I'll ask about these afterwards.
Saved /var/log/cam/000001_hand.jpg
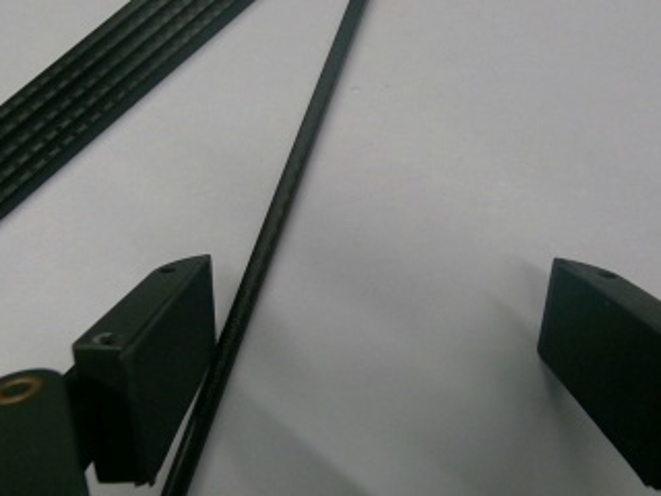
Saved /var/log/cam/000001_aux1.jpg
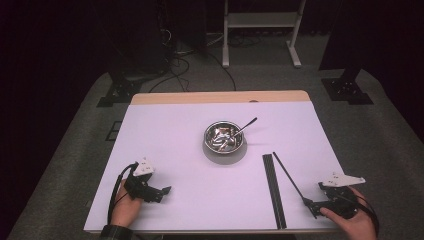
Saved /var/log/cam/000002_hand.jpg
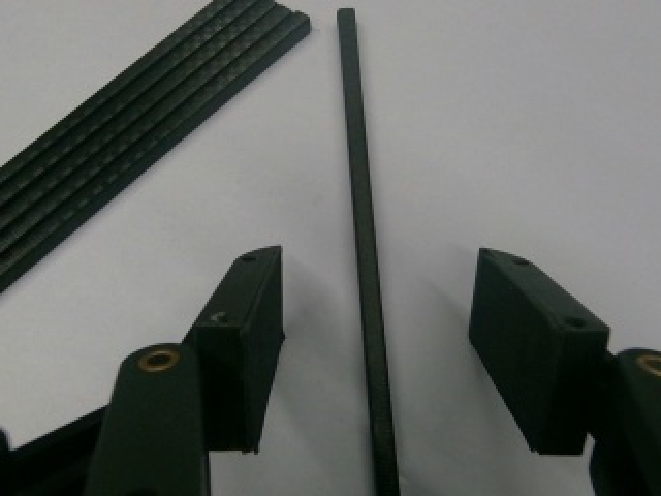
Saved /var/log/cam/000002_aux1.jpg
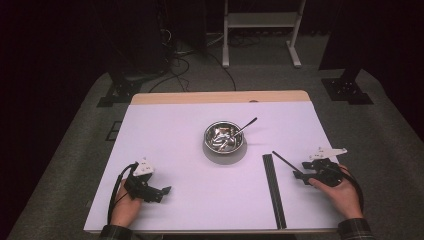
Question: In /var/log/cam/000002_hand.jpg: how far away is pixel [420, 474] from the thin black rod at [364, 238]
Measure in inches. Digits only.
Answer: 2.3

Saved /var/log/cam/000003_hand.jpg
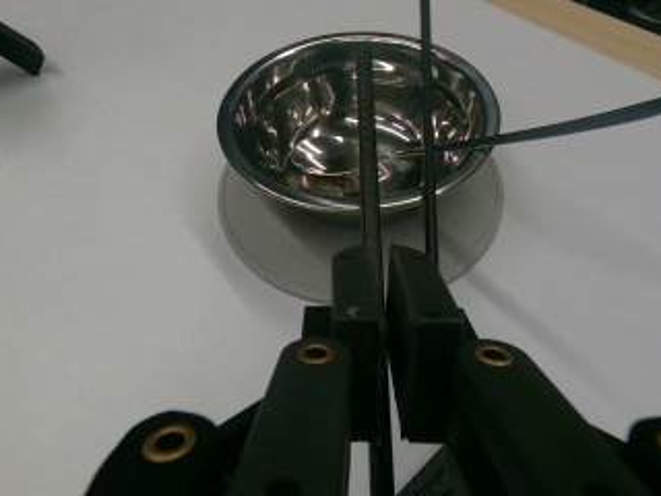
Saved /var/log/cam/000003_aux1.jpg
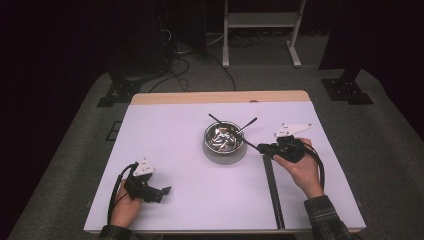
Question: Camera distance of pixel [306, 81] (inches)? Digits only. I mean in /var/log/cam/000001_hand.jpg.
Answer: 5.5

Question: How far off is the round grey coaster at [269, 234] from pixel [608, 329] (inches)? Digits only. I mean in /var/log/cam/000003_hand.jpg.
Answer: 6.6

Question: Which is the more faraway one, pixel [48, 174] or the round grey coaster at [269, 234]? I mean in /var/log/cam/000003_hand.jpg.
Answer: pixel [48, 174]

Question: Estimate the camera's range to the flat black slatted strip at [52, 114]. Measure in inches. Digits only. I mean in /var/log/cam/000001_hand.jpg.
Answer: 5.1

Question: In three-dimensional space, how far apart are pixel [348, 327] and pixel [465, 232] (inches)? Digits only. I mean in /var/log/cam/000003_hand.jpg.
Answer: 6.8

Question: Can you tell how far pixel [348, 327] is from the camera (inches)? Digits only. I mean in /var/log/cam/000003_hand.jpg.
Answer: 3.0

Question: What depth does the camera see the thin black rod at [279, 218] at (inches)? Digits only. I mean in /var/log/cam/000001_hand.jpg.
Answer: 4.7

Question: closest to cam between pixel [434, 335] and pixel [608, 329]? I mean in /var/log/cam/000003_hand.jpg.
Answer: pixel [434, 335]

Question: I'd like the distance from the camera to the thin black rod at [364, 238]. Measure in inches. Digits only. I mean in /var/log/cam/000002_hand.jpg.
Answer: 4.8

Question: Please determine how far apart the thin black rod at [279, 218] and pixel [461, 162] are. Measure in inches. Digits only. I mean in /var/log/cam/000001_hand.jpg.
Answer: 2.1

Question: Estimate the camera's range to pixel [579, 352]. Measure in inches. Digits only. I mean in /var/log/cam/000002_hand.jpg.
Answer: 2.5

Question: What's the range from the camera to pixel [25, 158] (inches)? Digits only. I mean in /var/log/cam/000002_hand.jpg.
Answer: 5.1

